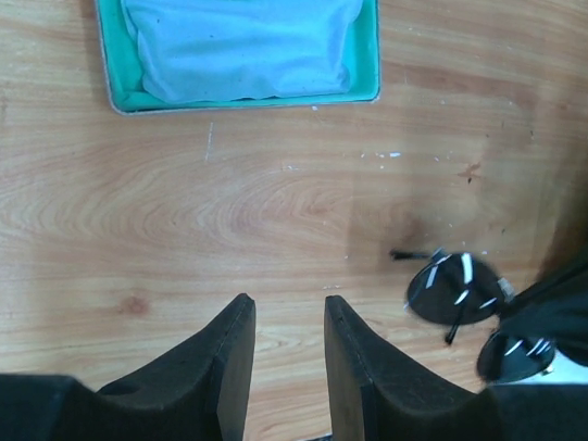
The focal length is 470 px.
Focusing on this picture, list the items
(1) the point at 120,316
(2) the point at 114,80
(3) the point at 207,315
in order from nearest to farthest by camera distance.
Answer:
(2) the point at 114,80 < (1) the point at 120,316 < (3) the point at 207,315

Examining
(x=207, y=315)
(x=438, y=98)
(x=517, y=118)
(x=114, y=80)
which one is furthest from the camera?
(x=517, y=118)

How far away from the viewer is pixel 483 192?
37.4 centimetres

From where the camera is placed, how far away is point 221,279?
29.0 centimetres

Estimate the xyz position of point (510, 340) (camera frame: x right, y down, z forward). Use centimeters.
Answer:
(14.1, 7.8, 30.1)

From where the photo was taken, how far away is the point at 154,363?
0.087m

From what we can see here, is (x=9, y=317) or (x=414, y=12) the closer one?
(x=9, y=317)

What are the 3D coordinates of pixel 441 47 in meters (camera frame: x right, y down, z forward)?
(0.103, -0.121, 0.333)

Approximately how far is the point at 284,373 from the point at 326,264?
0.081 m

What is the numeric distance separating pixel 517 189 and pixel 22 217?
360 mm

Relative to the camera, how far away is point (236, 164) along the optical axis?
0.925ft

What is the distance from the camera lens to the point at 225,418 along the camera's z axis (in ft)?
0.271

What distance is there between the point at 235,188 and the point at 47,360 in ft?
0.469

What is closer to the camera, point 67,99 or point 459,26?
point 67,99

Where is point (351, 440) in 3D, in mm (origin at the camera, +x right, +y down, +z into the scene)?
(10, 37, 78)

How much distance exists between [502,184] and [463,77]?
0.095 metres

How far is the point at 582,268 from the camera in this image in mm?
267

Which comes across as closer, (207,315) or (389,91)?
(207,315)

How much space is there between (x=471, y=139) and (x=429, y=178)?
0.047 meters

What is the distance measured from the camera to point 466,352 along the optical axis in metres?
0.399

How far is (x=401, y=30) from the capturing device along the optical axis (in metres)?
0.316

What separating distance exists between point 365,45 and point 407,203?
0.115 meters

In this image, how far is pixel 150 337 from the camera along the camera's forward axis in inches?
10.87
